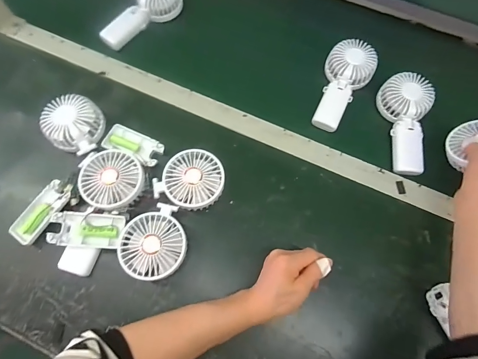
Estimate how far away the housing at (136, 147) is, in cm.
48.2
